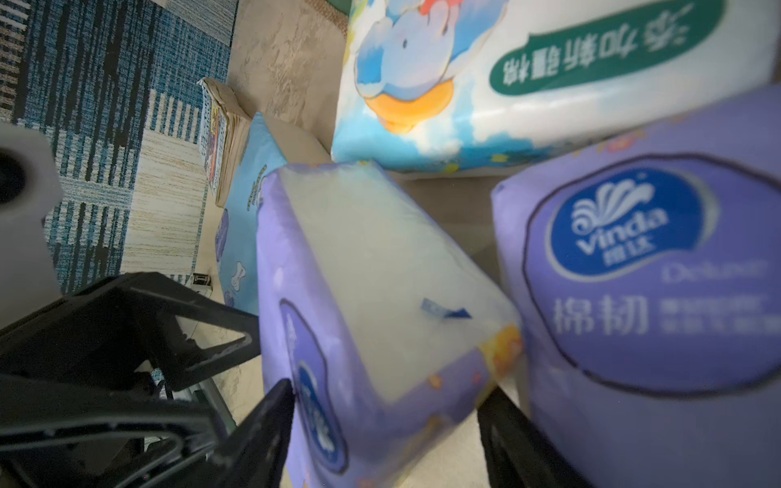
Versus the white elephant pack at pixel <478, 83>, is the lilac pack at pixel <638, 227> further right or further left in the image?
Right.
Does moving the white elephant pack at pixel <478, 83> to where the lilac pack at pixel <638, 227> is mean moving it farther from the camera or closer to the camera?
Closer.
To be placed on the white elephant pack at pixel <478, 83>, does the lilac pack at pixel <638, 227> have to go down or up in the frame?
Up.
